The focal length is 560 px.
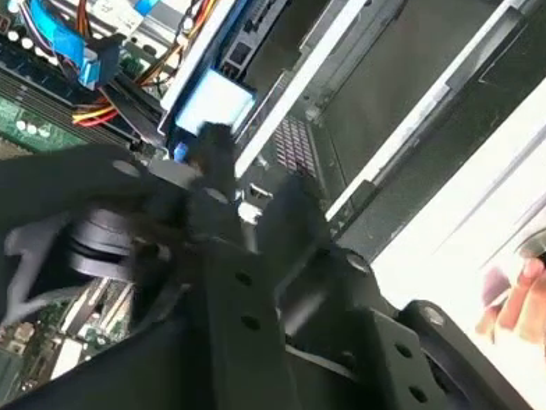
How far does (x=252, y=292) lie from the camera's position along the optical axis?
3.45 inches

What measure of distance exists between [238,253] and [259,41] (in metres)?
0.128

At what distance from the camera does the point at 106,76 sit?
174mm

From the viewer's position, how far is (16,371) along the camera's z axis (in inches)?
15.69

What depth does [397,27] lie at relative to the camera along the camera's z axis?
326 millimetres

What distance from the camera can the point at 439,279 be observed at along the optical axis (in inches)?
18.10

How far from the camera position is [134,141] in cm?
35.3

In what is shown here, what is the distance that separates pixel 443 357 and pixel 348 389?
3.1 centimetres

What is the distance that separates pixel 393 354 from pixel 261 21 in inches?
5.61

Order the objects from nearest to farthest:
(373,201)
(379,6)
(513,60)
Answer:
(513,60) → (373,201) → (379,6)

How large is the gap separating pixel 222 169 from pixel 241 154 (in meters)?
0.094

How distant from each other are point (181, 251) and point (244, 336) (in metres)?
0.029

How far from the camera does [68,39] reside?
0.566ft

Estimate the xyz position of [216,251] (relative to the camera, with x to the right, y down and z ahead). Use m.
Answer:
(-0.010, 0.008, 0.093)

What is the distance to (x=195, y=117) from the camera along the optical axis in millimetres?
213

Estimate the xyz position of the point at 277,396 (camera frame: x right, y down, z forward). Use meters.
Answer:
(0.001, 0.024, 0.070)

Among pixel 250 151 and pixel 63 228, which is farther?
pixel 250 151

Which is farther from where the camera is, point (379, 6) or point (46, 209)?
point (379, 6)

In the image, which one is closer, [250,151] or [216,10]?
[216,10]

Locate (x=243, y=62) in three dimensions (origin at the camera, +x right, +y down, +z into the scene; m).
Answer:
(-0.011, -0.053, 0.208)

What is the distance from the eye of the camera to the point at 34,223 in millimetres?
83

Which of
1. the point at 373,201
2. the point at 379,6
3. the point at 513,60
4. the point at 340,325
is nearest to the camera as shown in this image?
the point at 340,325

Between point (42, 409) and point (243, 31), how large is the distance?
166 millimetres
